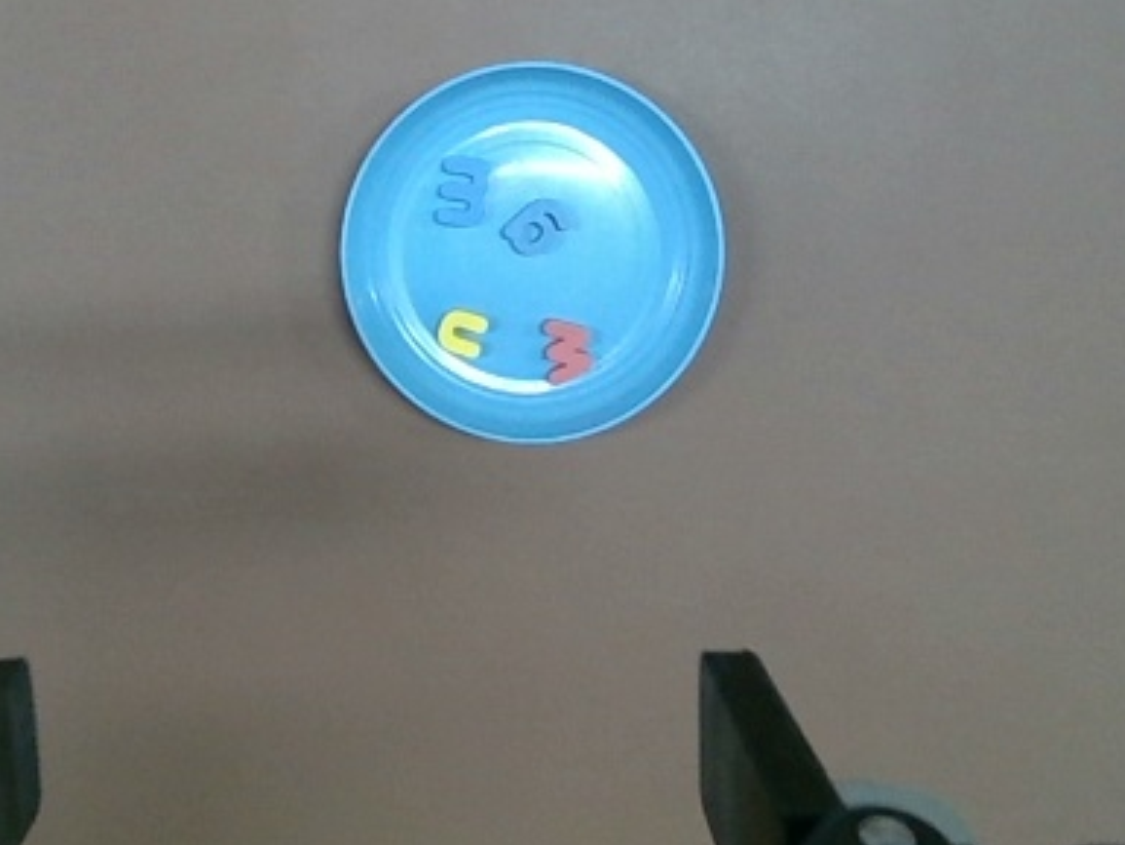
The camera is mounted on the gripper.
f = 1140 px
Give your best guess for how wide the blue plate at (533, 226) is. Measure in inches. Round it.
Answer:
Approximately 8 in.
